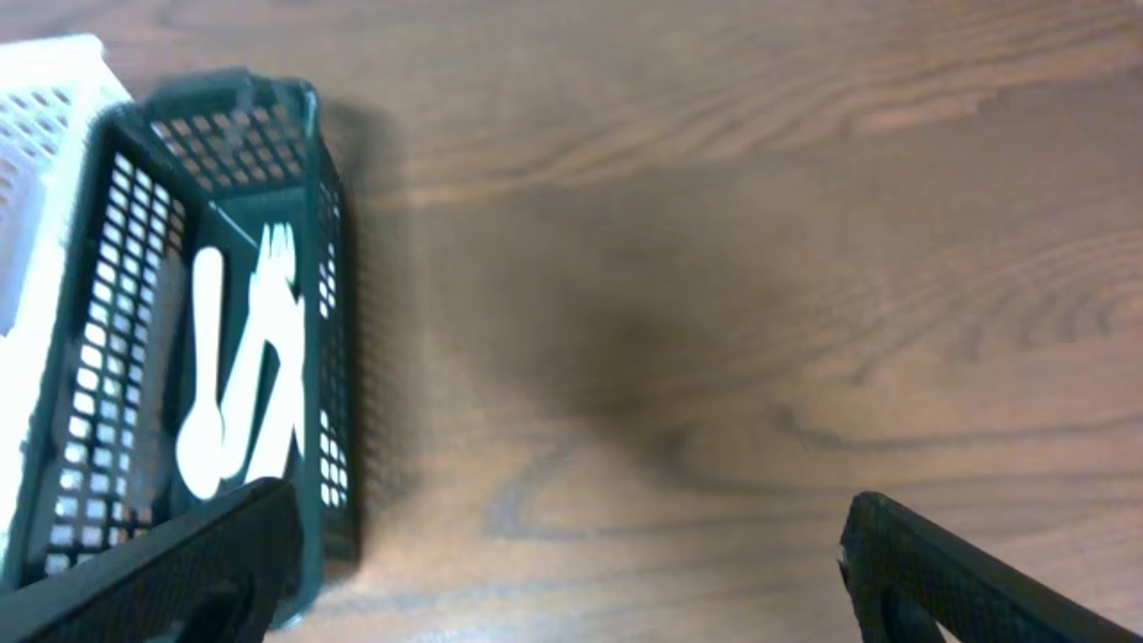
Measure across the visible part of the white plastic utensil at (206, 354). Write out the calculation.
Physical size ≈ 15.5 cm
Endpoints: (195, 495), (215, 249)
Size in the image = √((215 - 195)² + (495 - 249)²) = 247 px
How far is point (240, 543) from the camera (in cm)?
8.2
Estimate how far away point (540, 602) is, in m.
0.300
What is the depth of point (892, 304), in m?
0.362
